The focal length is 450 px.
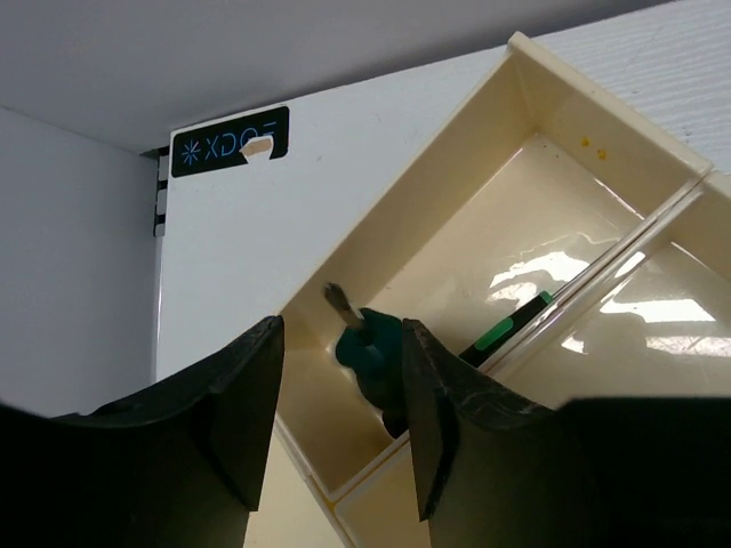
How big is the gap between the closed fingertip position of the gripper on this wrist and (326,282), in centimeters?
4.8

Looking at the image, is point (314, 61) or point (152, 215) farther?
point (152, 215)

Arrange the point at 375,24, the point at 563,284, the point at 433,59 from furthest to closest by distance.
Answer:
the point at 433,59
the point at 375,24
the point at 563,284

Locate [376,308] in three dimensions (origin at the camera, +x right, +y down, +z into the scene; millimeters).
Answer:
(10, 16, 242)

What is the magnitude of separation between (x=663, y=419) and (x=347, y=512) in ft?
0.515

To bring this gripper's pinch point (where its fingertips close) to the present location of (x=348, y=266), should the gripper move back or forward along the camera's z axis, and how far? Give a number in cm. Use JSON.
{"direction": "forward", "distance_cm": 4.7}

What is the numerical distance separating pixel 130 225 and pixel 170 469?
0.362 meters

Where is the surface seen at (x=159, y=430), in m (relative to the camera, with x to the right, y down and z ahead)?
(-0.027, 0.021, 0.061)

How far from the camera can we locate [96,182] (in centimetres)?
35.6

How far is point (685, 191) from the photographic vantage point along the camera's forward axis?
12.4 cm

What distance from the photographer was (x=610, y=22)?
20.3 centimetres

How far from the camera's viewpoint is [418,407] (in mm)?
105

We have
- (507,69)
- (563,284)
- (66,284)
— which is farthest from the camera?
(66,284)

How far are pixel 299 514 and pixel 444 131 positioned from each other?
0.724 ft

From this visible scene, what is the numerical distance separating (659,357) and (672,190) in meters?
0.076

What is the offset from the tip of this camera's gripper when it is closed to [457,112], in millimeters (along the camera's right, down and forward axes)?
(41, -76, 10)

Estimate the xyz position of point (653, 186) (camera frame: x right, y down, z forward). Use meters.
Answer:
(0.101, -0.031, 0.152)

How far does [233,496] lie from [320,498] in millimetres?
86

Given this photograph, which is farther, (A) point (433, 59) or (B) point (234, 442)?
(A) point (433, 59)

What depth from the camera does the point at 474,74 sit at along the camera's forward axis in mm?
231

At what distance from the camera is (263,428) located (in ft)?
0.402

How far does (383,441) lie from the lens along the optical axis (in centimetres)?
22.5

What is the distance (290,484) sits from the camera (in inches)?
10.28

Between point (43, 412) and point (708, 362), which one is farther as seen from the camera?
point (43, 412)

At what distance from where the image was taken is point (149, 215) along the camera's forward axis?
0.394 meters

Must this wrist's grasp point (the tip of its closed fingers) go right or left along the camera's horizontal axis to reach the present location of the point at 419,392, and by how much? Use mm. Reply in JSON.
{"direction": "right", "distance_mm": 20}

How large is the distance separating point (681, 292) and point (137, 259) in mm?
377
